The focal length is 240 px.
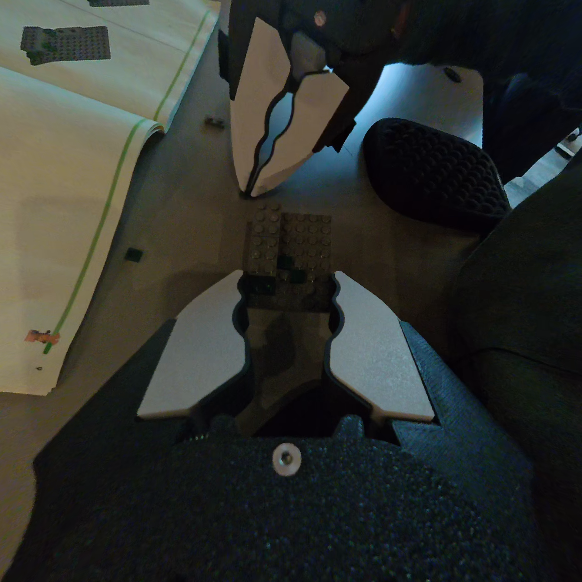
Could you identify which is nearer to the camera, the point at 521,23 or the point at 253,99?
the point at 253,99

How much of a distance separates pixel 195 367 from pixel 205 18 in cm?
35.6

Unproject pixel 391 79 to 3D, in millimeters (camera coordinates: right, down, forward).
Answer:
(136, -287, 332)

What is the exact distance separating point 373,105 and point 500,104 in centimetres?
81.4

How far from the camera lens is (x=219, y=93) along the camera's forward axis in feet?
0.741

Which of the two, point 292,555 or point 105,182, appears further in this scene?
point 105,182

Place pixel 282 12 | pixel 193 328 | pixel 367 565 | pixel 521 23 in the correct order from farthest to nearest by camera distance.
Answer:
1. pixel 521 23
2. pixel 282 12
3. pixel 193 328
4. pixel 367 565

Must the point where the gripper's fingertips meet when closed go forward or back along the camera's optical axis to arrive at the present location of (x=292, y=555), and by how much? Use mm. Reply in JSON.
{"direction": "back", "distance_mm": 106}

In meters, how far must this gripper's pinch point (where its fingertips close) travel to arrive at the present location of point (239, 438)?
0.100

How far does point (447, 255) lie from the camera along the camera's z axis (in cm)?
24.9

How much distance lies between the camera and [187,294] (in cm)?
15.9

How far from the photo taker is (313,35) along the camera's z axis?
0.141 meters

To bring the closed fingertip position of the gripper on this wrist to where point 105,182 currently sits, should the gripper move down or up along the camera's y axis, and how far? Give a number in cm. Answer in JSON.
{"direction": "up", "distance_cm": 5.7}

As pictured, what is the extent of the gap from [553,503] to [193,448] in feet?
0.560

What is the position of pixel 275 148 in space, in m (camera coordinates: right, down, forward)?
(-0.010, -0.098, 0.167)

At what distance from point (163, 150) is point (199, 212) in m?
0.060

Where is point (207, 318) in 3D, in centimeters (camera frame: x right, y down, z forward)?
(-3.1, 1.0, 9.1)

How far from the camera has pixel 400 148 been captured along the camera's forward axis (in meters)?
0.254

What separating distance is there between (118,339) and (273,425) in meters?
0.103

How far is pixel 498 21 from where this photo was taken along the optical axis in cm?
18.7

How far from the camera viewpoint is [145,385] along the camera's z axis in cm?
6.7

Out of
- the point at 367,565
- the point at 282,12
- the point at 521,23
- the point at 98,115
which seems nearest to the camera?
the point at 367,565

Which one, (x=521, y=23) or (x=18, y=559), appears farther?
(x=521, y=23)

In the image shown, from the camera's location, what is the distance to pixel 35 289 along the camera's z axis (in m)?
0.131

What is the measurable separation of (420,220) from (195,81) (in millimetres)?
253

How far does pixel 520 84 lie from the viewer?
69.7 cm

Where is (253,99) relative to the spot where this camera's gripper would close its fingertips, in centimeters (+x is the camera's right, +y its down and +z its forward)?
(-2.2, -11.1, 0.9)
